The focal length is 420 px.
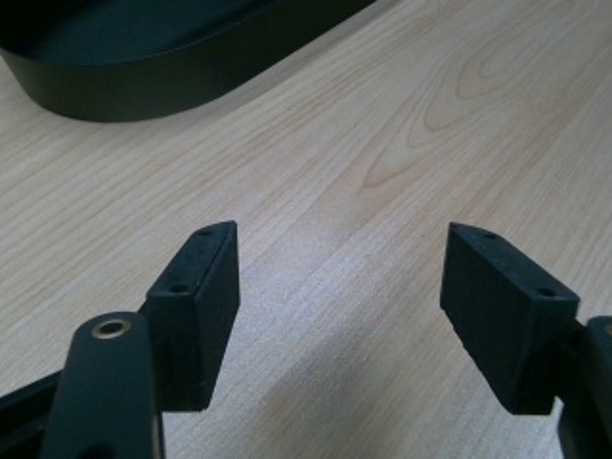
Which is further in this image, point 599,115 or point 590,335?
point 599,115

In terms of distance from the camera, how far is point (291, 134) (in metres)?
0.189

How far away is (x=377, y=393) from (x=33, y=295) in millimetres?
122

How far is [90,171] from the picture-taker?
18.0 cm

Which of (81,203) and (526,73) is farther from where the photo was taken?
(526,73)

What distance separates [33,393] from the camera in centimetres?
6.1

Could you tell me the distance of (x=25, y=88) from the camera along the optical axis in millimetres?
204

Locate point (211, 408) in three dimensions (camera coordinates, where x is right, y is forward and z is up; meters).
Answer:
(-0.027, 0.119, -0.052)

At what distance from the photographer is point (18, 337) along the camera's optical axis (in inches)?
5.30

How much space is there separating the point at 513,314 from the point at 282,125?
0.474ft

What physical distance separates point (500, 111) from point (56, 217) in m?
0.199

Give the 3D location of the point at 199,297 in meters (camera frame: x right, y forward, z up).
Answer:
(-0.018, 0.070, -0.012)

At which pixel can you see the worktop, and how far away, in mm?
(492, 115), 191 mm

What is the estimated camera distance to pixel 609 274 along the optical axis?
139 mm

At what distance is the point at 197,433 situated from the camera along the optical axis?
0.116m

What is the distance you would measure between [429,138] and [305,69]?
3.14 inches

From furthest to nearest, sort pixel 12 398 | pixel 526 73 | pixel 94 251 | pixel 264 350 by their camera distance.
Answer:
pixel 526 73, pixel 94 251, pixel 264 350, pixel 12 398

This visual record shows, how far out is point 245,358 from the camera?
5.04 inches
